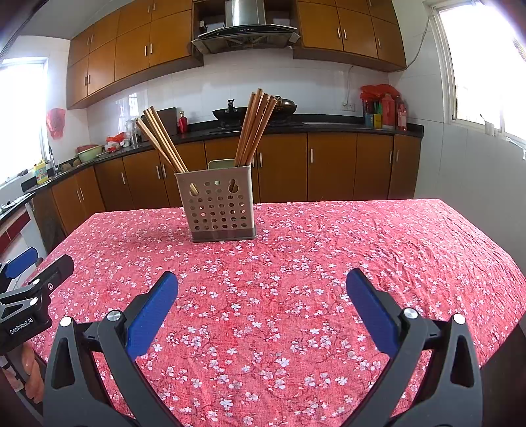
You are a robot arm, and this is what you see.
In reality, the pale perforated utensil holder is 5.1 inches wide.
